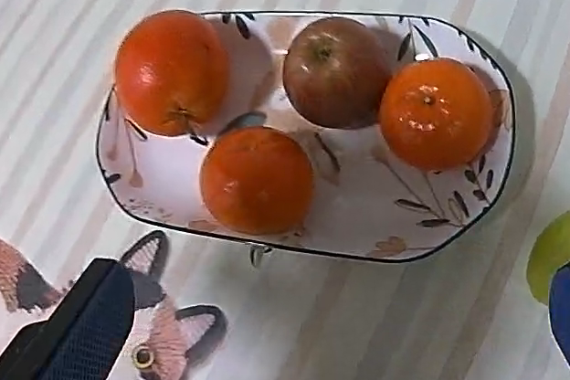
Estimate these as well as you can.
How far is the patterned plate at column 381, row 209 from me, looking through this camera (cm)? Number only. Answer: 32.3
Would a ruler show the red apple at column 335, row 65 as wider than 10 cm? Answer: No
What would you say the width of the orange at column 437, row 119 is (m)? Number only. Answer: 0.062
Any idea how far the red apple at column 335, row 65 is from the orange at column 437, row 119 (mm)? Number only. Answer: 62
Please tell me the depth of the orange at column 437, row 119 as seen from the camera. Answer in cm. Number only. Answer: 29.1
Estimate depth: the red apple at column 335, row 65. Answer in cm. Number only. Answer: 30.7
